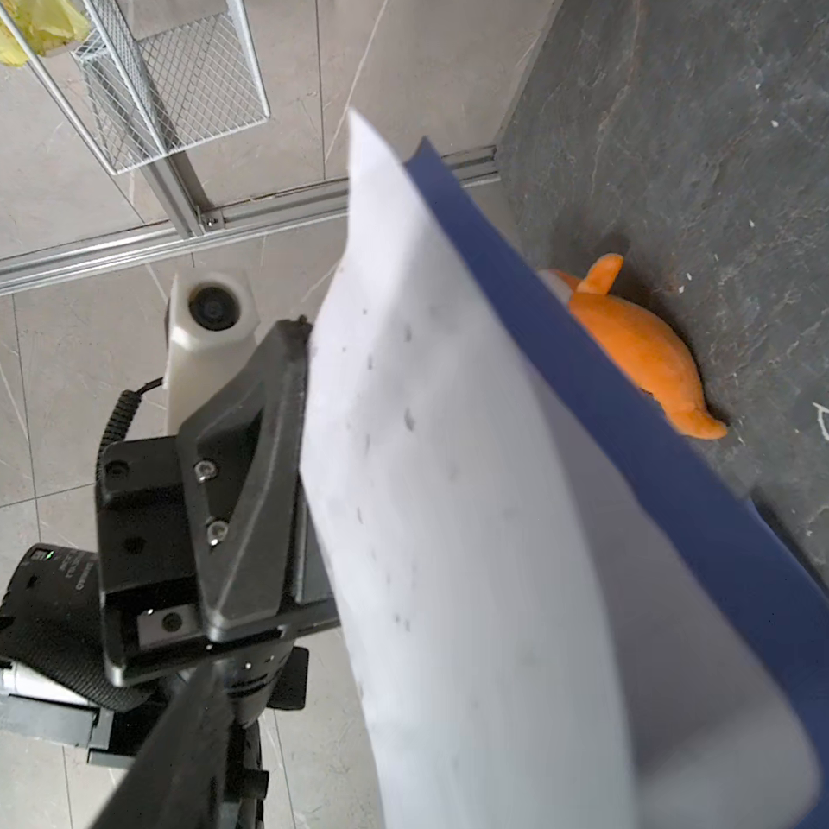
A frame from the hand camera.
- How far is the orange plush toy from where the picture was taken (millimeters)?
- It's roughly 456 millimeters from the lens.
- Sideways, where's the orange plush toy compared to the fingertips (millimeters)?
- 227 millimeters to the right, roughly.
